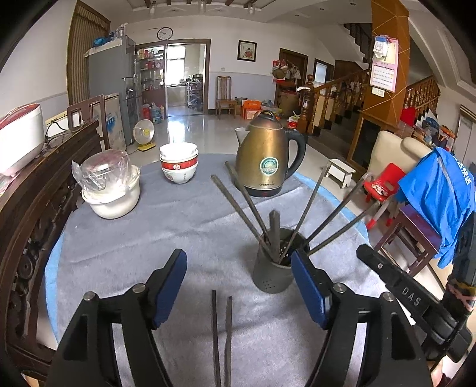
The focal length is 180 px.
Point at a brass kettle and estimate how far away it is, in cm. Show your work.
Pixel: (267, 161)
Opposite edges: (240, 182), (283, 127)
Apparent size = √((283 − 240)² + (182 − 127)²) = 70 px
Physical size ≈ 19.5 cm
Depth = focal length × physical size / apparent size = 180 × 19.5 / 70 = 50.1 cm
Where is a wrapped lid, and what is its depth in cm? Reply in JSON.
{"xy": [111, 190], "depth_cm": 35.6}
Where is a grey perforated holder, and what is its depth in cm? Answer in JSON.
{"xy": [272, 272], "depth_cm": 25.3}
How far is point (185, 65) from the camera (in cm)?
344.2
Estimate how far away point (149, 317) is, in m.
0.062
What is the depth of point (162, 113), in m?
3.604
